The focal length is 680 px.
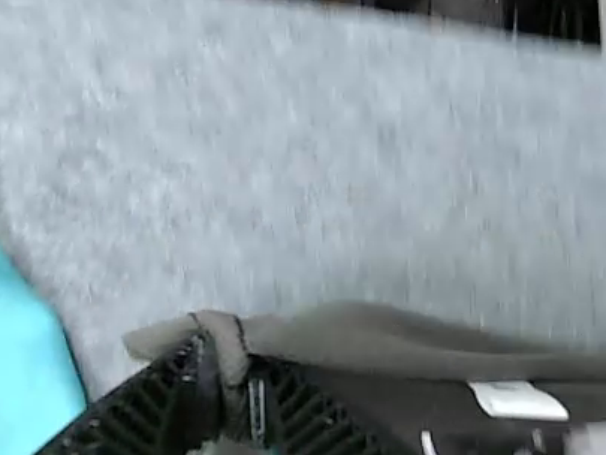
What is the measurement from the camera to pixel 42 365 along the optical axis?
0.261 meters

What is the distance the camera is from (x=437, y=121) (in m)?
0.334

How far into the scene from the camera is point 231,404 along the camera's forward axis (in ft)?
0.405

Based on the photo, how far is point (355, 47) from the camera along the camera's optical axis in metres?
0.347

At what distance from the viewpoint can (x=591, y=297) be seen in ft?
1.014

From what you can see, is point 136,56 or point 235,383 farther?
point 136,56

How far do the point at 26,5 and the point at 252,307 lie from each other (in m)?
0.194

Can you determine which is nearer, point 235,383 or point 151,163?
point 235,383

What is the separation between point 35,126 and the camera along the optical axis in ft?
1.033

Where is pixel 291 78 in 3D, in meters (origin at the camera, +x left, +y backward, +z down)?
(0.006, -0.337, -0.073)

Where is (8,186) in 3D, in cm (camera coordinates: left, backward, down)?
(13.4, -30.3, -1.9)

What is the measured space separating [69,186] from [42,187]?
12 millimetres

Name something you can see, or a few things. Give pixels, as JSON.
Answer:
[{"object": "dark olive shirt", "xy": [392, 344]}]

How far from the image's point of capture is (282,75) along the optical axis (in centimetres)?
33.7

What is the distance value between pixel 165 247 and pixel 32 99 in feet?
0.329

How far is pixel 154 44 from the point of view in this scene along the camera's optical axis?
33.7 centimetres

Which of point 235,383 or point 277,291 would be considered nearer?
point 235,383

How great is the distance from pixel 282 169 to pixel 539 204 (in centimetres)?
12.0
